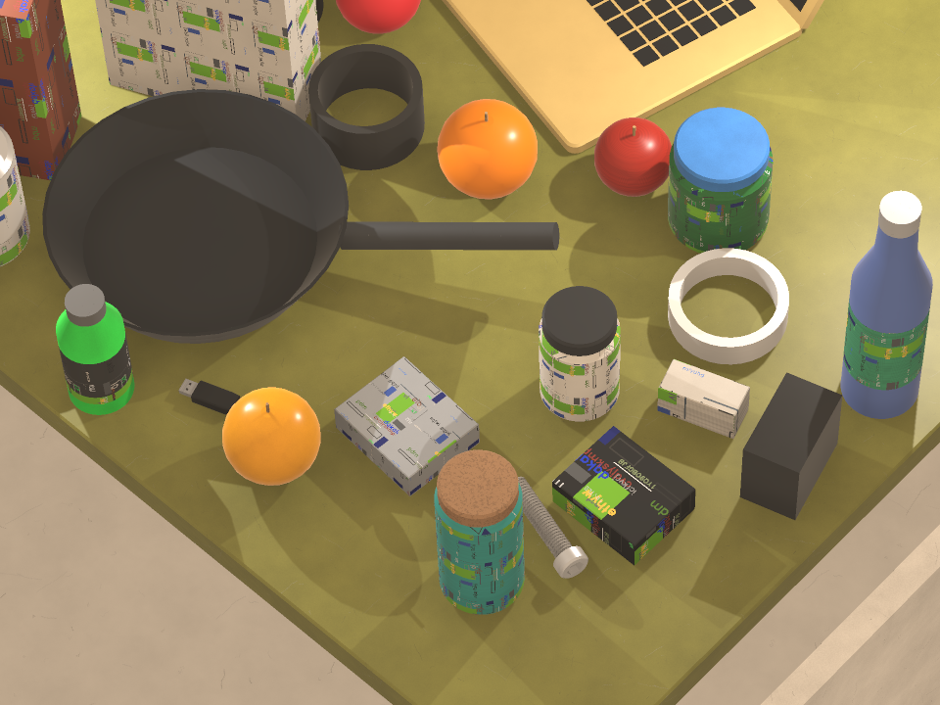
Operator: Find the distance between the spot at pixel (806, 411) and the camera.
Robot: ~2.76 m
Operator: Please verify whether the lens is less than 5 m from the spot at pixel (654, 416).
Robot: yes
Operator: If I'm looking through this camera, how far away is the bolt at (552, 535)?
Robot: ~2.76 m
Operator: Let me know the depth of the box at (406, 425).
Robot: ~2.81 m
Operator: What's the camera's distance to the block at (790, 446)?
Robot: ~2.74 m
